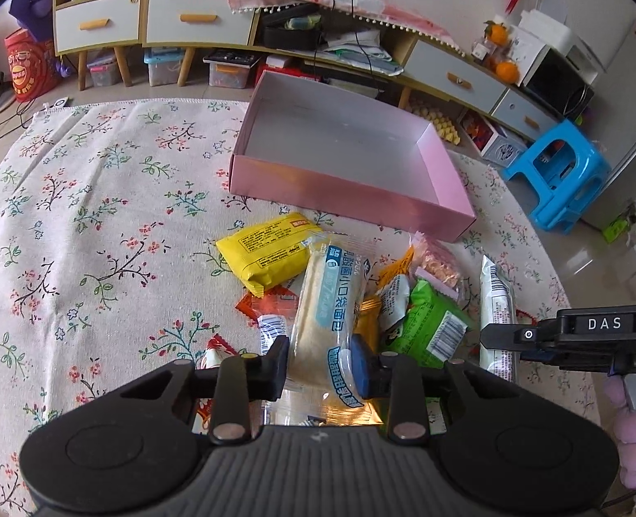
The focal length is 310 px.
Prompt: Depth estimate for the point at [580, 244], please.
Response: Its depth is about 121.7 cm.

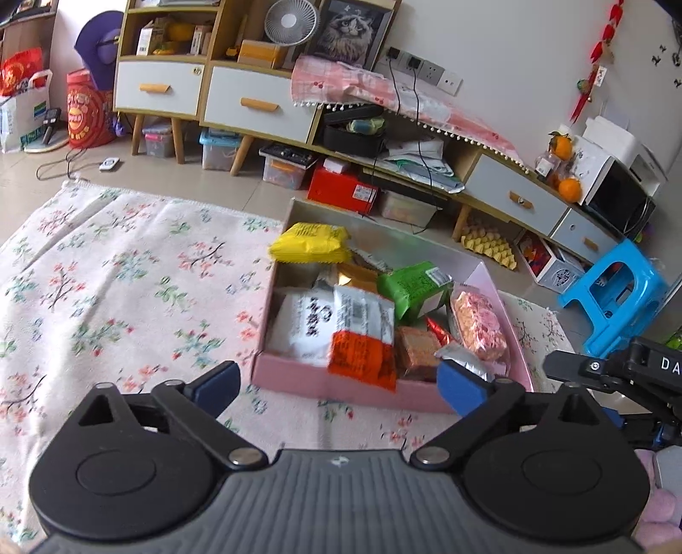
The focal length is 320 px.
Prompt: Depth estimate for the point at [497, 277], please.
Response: Its depth is about 110.4 cm.

